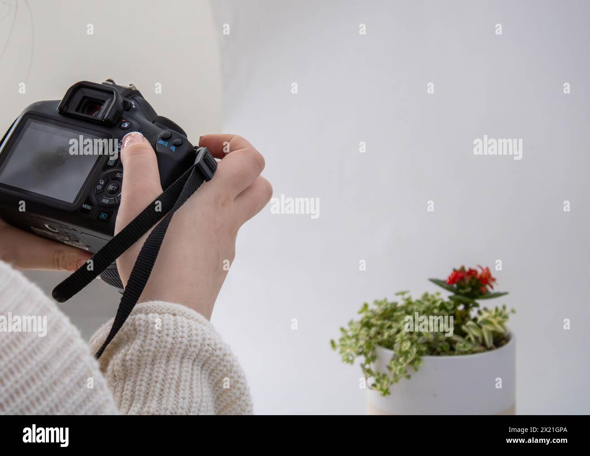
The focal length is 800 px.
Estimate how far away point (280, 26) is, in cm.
101.4
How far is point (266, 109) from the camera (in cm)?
104.5
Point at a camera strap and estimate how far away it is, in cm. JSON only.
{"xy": [133, 236], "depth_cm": 51.4}
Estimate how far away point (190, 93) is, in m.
1.026
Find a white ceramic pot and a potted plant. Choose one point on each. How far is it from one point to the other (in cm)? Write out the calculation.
White ceramic pot: at (452, 385), depth ≈ 78.4 cm
Potted plant: at (436, 351), depth ≈ 81.7 cm
Offset across the image ≈ 3.0 cm
Depth offset = 81.7 − 78.4 = 3.3 cm
Distance = √(offset across the image² + depth offset²) = √(3.0² + 3.3²) = 4.5 cm
